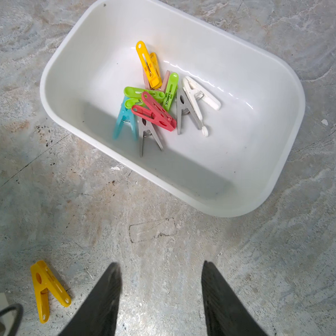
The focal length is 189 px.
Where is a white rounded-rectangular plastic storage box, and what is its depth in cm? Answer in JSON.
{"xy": [219, 162], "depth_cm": 23.5}
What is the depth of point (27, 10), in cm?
28.4
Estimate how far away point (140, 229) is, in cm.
22.1
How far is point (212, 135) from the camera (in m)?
0.242
